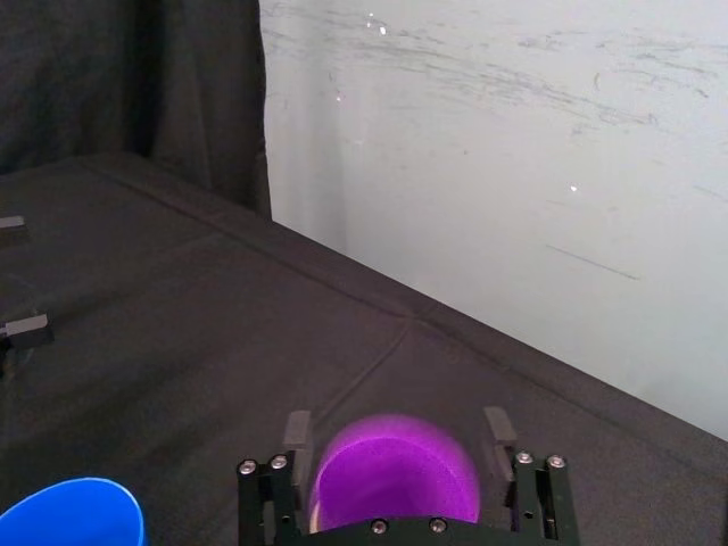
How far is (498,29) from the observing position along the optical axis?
538 millimetres

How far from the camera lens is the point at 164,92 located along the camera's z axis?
727mm

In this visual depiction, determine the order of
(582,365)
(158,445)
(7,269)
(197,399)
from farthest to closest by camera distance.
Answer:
1. (582,365)
2. (7,269)
3. (197,399)
4. (158,445)

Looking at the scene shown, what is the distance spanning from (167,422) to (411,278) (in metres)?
0.56

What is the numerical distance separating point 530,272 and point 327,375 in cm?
41.2

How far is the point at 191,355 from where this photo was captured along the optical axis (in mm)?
365

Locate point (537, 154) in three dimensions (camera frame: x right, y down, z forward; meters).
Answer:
(0.217, -0.162, 0.573)

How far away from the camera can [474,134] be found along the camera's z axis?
61.8 centimetres

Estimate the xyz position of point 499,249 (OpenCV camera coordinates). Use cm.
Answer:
(19.7, -4.6, 67.0)

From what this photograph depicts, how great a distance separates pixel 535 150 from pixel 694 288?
0.819ft

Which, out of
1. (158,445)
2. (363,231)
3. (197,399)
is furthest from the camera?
(363,231)

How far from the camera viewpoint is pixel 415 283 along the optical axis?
815mm

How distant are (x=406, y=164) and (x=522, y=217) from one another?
0.669ft

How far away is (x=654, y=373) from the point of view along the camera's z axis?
0.60 meters

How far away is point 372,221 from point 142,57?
1.454 feet

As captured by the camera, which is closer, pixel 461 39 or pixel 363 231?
pixel 461 39

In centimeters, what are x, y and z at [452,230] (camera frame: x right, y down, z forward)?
(13.3, -7.9, 71.2)

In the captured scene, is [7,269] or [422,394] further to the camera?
[7,269]

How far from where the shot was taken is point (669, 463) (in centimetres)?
30.5

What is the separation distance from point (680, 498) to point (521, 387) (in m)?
0.12

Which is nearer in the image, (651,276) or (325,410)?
(325,410)

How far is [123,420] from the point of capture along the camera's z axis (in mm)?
313

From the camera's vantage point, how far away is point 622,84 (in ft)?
1.58
